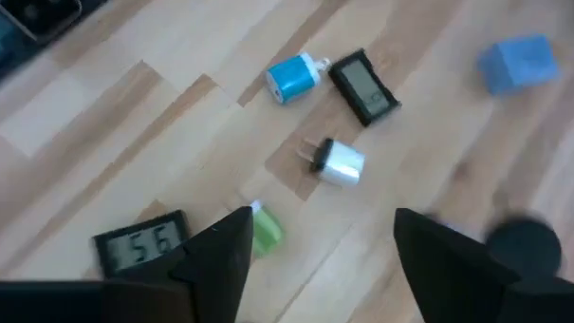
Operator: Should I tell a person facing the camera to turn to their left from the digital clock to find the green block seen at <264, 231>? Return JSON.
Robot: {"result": "yes"}
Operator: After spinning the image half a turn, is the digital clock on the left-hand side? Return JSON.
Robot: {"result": "no"}
